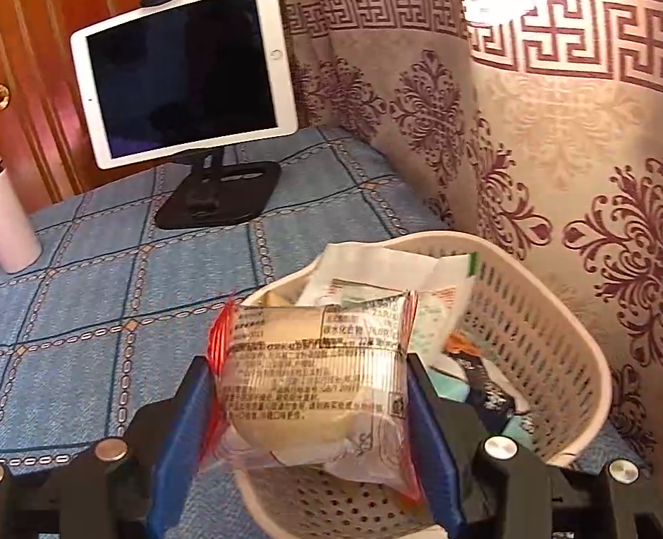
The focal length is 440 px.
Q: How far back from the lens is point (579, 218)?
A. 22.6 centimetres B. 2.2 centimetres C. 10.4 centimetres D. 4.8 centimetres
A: A. 22.6 centimetres
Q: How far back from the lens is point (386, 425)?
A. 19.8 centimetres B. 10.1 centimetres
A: B. 10.1 centimetres
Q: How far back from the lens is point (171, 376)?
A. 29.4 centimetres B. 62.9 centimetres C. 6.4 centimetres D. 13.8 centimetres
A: A. 29.4 centimetres
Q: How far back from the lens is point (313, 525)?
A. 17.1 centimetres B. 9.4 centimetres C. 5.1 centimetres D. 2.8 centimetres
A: A. 17.1 centimetres
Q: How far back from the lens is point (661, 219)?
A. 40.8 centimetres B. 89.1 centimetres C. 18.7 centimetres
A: C. 18.7 centimetres
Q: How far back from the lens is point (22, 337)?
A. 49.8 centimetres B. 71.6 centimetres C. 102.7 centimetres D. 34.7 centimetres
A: D. 34.7 centimetres
